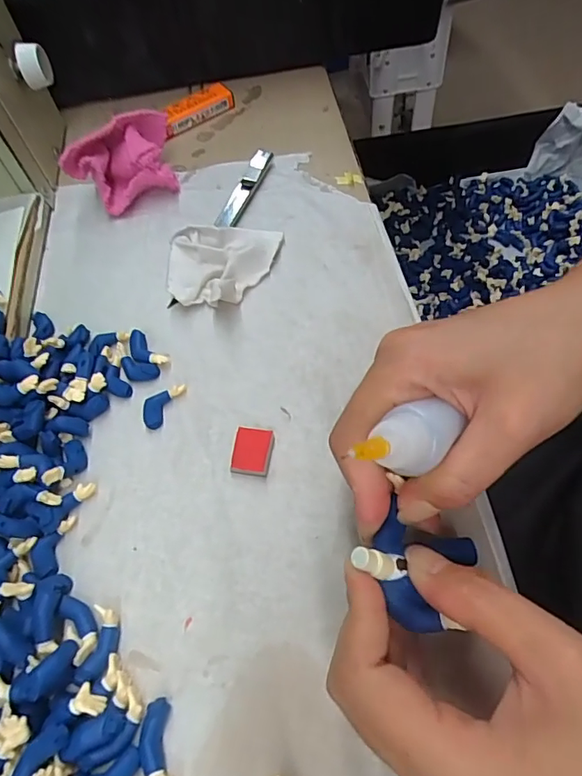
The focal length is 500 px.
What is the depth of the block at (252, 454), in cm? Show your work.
Edge pixels: (256, 428), (248, 475)
True span ≈ 2.3 cm
Apparent span = √((256 - 248)² + (475 - 428)²) = 48 px
Distance from the camera = focal length × true span / apparent span = 500 × 2.3 / 48 = 24.0 cm
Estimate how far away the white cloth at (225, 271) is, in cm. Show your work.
Edge pixels: (170, 245), (282, 245)
True span ≈ 6.7 cm
Apparent span = 282 - 170 = 112 px
Distance from the camera = focal length × true span / apparent span = 500 × 6.7 / 112 = 29.9 cm
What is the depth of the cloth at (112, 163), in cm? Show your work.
Edge pixels: (60, 166), (166, 118)
True span ≈ 7.9 cm
Apparent span = √((166 - 60)² + (166 - 118)²) = 116 px
Distance from the camera = focal length × true span / apparent span = 500 × 7.9 / 116 = 34.1 cm
